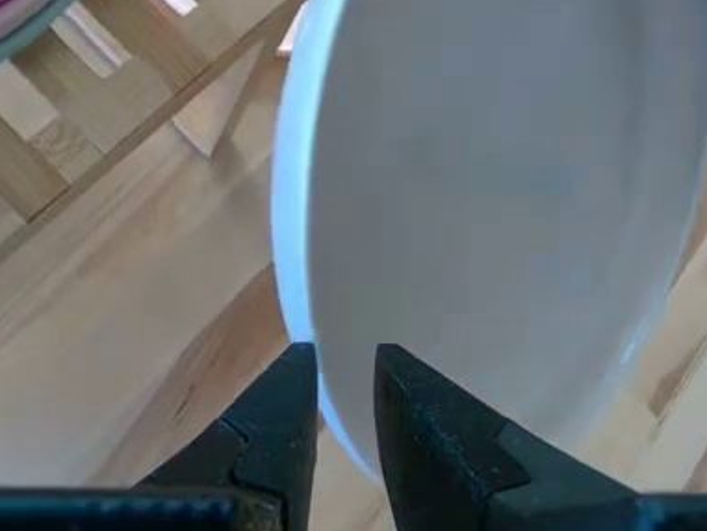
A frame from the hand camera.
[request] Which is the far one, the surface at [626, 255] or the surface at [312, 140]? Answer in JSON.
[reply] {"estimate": "surface at [626, 255]"}
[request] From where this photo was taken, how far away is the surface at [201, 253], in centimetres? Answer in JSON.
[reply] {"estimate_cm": 33.2}
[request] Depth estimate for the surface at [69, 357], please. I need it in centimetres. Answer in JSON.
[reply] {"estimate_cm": 29.9}
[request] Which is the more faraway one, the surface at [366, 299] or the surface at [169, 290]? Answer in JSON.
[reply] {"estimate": "surface at [169, 290]"}
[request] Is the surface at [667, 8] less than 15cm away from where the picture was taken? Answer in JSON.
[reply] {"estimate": false}
